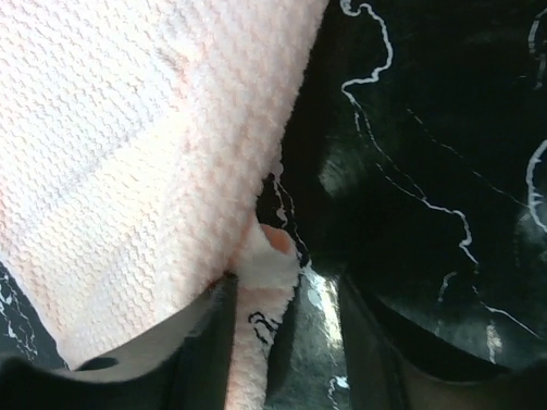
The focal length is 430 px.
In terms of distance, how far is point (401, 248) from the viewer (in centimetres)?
14.0

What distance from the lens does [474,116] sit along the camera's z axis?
0.121 m

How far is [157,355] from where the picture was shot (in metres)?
0.079

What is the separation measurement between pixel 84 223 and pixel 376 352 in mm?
144

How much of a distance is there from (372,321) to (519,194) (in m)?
0.062

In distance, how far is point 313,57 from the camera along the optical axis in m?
0.136

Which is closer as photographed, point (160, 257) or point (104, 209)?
point (160, 257)

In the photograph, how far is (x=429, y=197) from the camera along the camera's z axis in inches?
5.21

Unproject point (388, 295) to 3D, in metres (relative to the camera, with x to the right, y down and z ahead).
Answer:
(0.040, 0.032, 0.146)

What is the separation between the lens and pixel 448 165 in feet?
0.419

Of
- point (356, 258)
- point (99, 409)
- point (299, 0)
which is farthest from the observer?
point (356, 258)

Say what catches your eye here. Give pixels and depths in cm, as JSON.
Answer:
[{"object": "pink towel", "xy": [102, 127], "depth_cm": 16.6}]

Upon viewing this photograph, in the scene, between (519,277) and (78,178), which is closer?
(519,277)

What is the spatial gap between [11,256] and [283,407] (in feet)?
0.475

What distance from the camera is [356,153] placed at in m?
0.139

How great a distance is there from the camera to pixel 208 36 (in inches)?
5.19

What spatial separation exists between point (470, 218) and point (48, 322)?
7.83 inches

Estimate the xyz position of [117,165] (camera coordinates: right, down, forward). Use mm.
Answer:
(-59, -15, 166)
